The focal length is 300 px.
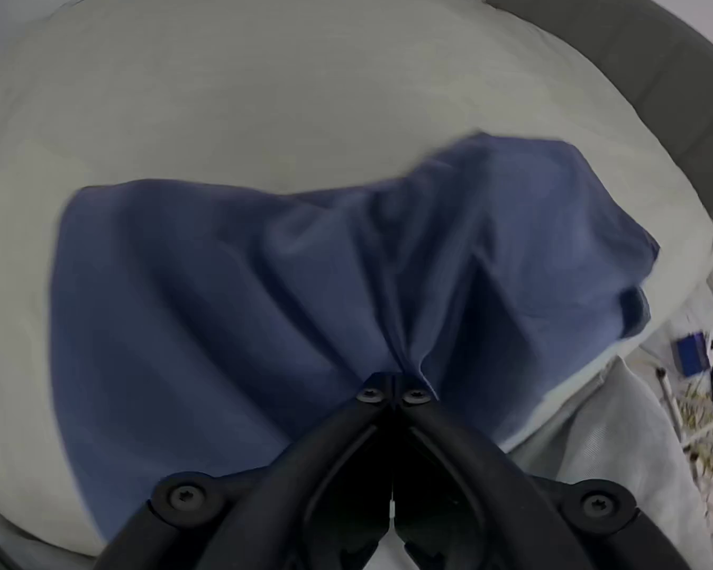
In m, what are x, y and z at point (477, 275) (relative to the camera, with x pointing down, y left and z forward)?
(-0.004, -0.068, 0.160)

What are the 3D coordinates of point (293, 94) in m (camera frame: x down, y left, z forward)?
(-0.159, 0.058, 0.219)

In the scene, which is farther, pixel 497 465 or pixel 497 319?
pixel 497 319

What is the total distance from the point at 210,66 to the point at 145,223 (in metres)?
0.191

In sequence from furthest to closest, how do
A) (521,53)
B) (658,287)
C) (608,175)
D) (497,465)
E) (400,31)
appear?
1. (521,53)
2. (400,31)
3. (608,175)
4. (658,287)
5. (497,465)

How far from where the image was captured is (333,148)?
7.91 inches

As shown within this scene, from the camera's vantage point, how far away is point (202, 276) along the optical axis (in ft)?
0.479

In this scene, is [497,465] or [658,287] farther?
[658,287]

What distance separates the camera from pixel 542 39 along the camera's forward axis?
19.22 inches

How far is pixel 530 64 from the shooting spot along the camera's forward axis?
373 millimetres

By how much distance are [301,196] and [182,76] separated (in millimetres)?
192

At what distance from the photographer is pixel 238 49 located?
0.240 m

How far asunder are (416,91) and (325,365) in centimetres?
26.6

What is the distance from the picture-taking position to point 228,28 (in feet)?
0.858

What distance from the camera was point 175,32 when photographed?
0.246m

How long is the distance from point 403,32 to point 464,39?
12.5 cm

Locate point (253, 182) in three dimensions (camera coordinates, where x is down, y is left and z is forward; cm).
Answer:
(-6.2, 6.6, 17.6)

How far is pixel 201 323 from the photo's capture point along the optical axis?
0.144 meters

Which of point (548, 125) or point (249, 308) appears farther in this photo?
point (548, 125)

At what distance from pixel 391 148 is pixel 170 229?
0.164m

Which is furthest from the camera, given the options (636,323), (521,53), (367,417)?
(521,53)

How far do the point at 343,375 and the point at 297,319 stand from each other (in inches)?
1.39

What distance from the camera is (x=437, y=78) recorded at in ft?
0.904
